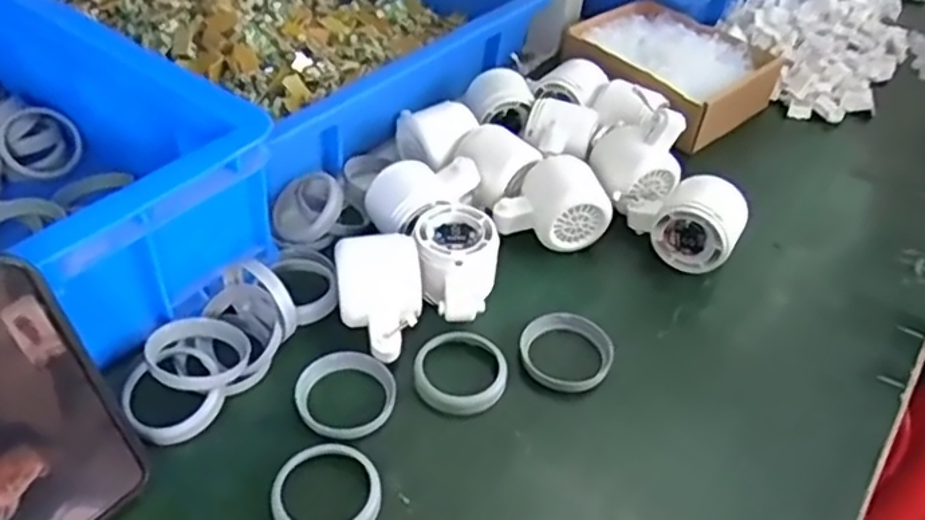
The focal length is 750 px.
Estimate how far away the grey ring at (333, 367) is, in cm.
45.5
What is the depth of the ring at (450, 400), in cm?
47.4
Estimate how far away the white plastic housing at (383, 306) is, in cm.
48.3
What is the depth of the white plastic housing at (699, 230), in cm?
55.3
